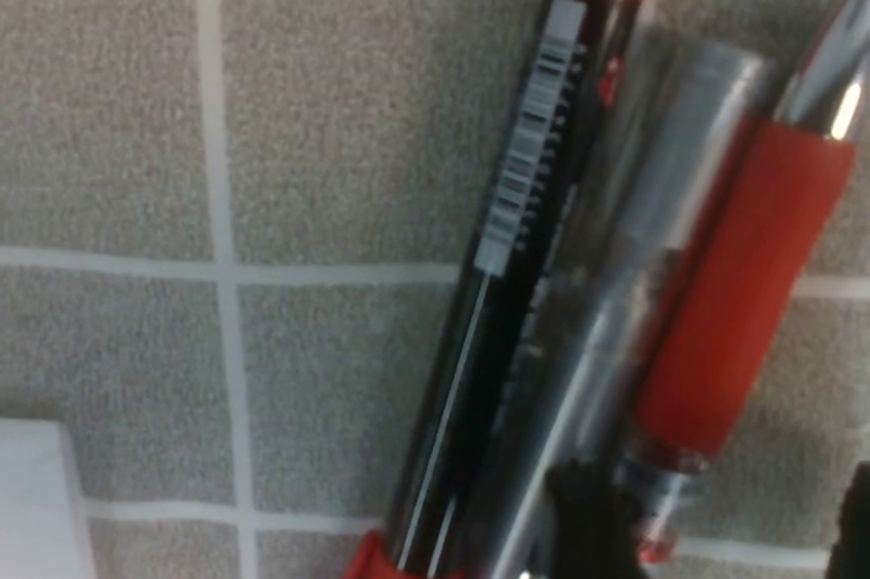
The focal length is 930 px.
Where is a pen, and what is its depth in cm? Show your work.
Position in the image: (786, 191)
Edges: (707, 244), (791, 282)
Size in pixels = sqrt((791 - 707)^2 + (282 - 244)^2) = 92 px
True size: about 1.0 cm
Distance from the camera = focal length * true size / size in pixels = 930 * 1.0 / 92 = 10.1 cm
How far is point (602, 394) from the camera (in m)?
0.11
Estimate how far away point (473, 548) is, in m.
0.13
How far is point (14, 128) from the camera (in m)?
0.12
